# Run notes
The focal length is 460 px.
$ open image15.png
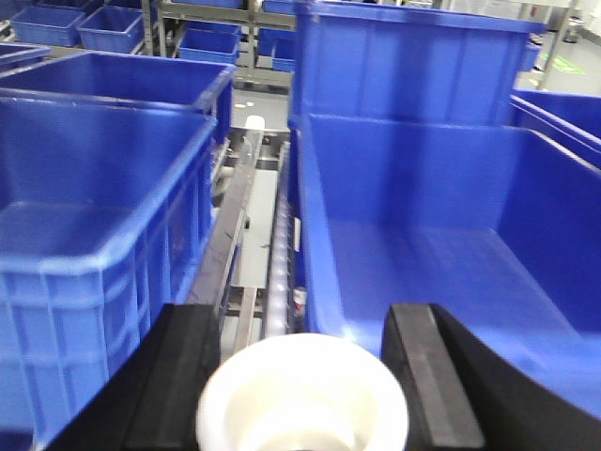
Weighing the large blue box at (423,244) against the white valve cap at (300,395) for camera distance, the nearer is the white valve cap.
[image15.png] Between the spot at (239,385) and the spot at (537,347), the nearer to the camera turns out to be the spot at (239,385).
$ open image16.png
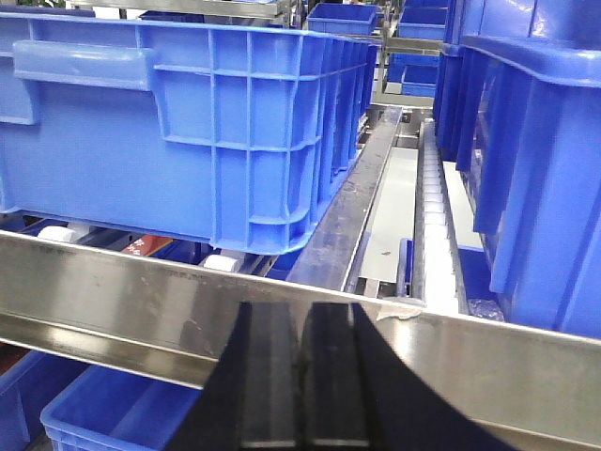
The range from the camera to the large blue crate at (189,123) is 34.2 cm.
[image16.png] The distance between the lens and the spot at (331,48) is 37.4 cm.
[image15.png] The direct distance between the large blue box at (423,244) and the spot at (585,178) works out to 22.7 cm.
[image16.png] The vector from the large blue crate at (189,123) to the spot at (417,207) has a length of 30.4 cm.
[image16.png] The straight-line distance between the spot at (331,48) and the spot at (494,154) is 15.6 cm.
